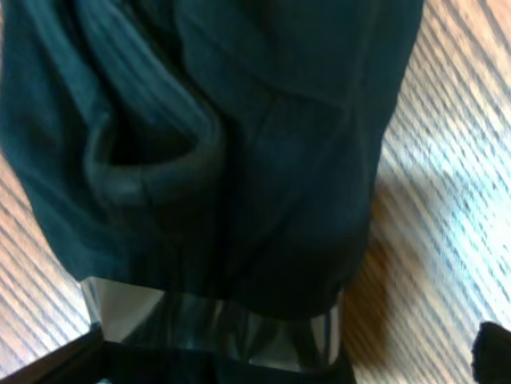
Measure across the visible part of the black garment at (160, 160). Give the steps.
Real span ≈ 11.9 cm
Opposite edges: (8, 160), (377, 160)
Span in pixels = 377 - 8 = 369 px
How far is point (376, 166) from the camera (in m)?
0.115
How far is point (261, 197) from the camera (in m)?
0.107
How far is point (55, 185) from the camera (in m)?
0.111
